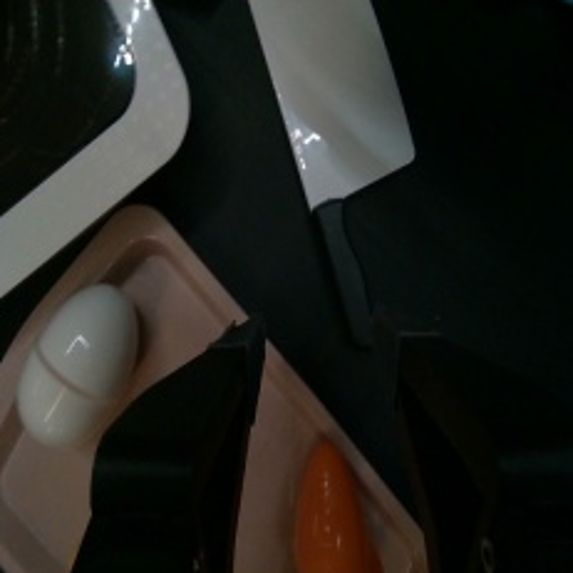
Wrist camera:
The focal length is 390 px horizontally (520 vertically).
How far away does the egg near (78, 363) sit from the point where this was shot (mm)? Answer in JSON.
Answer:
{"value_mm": 130}
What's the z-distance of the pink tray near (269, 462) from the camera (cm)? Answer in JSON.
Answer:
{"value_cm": 16.5}
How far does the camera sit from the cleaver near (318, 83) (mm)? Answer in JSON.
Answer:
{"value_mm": 165}
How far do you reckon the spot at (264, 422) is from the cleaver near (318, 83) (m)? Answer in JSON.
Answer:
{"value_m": 0.110}
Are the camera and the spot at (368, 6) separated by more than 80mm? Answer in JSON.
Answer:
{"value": true}
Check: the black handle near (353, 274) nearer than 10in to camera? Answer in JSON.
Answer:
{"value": true}
